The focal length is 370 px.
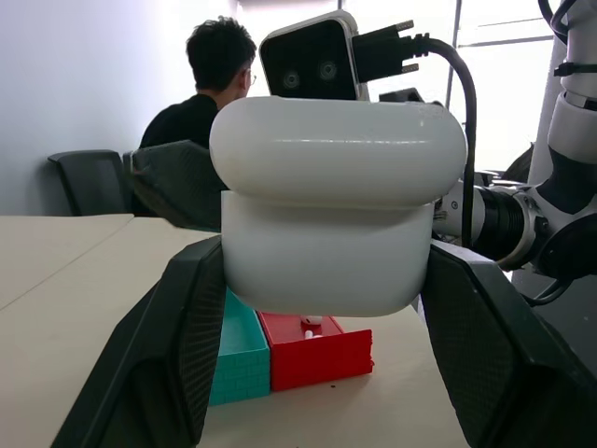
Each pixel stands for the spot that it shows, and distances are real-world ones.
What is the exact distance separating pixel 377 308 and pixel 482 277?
0.025m

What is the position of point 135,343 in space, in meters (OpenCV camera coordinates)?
(-0.027, 0.019, 0.060)

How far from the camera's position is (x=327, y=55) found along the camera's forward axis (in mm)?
162

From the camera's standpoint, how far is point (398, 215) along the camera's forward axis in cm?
8.1

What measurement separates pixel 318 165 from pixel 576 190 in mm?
283

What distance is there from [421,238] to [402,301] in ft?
0.050

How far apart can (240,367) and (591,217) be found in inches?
10.65

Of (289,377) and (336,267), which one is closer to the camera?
(336,267)

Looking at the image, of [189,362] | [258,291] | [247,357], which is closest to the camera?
[189,362]

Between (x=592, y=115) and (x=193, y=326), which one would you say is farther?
(x=592, y=115)

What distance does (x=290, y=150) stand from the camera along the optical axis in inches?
2.85

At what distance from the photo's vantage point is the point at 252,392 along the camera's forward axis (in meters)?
0.244

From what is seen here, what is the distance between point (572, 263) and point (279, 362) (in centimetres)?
22.9

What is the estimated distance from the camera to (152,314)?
0.064 meters

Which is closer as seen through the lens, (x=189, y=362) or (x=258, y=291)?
(x=189, y=362)

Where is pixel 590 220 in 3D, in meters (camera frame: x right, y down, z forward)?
(0.214, -0.004, 0.262)

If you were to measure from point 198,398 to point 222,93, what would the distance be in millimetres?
966

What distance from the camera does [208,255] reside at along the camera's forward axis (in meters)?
0.081

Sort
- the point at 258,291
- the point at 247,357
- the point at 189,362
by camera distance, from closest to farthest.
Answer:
1. the point at 189,362
2. the point at 258,291
3. the point at 247,357

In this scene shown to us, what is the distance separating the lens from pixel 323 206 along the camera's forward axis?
8.0 centimetres

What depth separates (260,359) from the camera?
0.784 ft

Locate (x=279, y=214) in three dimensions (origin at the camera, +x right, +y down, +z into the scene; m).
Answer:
(-0.004, -0.003, 0.082)

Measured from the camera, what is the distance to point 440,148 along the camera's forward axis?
0.237ft
